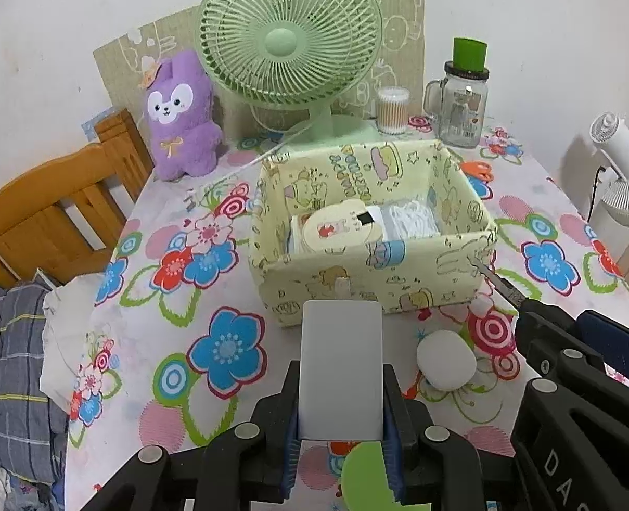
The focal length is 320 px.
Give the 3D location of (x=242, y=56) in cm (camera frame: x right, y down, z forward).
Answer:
(-8.5, -22.6, 30.6)

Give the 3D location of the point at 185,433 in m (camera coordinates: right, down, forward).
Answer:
(-0.121, 0.157, 0.241)

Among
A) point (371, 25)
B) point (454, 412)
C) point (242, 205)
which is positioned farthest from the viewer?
point (242, 205)

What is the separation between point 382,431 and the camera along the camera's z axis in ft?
0.257

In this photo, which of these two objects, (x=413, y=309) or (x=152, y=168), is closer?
(x=413, y=309)

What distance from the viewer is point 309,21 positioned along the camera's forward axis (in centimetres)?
26.7

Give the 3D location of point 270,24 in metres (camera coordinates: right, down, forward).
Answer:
(-0.051, -0.244, 0.270)

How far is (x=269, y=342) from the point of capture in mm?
293

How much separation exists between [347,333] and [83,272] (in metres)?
0.951

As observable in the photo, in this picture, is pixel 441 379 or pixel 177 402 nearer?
pixel 441 379

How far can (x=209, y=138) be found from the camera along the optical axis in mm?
488

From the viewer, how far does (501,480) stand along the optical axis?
5.0cm

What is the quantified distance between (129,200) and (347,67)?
573mm

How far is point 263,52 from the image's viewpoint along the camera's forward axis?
0.298 metres

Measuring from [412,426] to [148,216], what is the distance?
0.506 m

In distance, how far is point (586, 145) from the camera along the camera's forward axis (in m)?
0.599

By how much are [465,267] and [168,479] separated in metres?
0.247

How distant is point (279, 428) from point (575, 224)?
46.8 centimetres

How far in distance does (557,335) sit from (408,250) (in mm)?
137

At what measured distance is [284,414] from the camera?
0.259ft

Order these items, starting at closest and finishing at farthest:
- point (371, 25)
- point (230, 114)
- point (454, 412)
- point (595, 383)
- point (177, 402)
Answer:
point (595, 383) < point (454, 412) < point (177, 402) < point (371, 25) < point (230, 114)

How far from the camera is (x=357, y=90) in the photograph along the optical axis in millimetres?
540

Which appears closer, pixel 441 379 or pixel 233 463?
pixel 233 463
